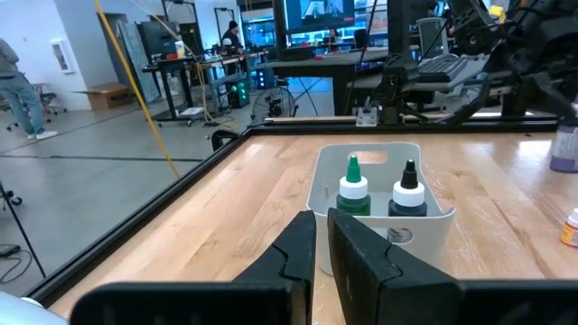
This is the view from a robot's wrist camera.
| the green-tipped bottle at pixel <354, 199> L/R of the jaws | right |
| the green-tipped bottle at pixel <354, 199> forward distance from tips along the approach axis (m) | 0.162 |
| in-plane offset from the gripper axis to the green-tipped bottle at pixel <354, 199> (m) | 0.051 right, then 0.074 down |
